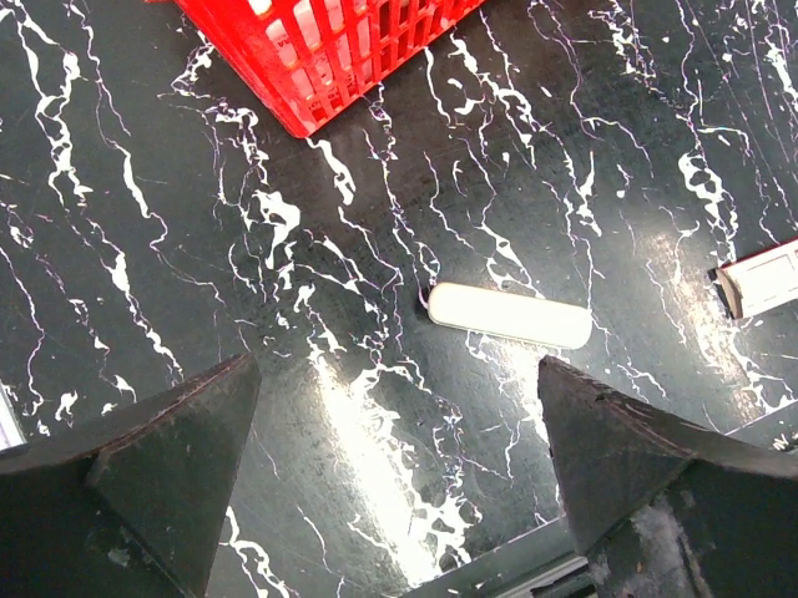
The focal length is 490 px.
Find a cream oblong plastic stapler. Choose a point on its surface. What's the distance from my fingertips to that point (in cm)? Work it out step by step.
Where the fingertips would meet: at (394, 366), depth ≈ 14.9 cm
Cream oblong plastic stapler: at (458, 305), depth ≈ 31.7 cm
Forward = object depth - fingertip depth = 31.7 - 14.9 = 16.8 cm
Right of the fingertips ≈ 3.9 cm
Down from the fingertips ≈ -1.8 cm
Distance = √(forward² + right² + down²) = √(16.8² + 3.9² + (-1.8)²) = 17.3 cm
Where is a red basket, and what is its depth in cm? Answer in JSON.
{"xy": [308, 56], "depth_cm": 24.6}
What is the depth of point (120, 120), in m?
0.361
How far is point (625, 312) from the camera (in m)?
0.360
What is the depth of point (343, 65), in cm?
28.8
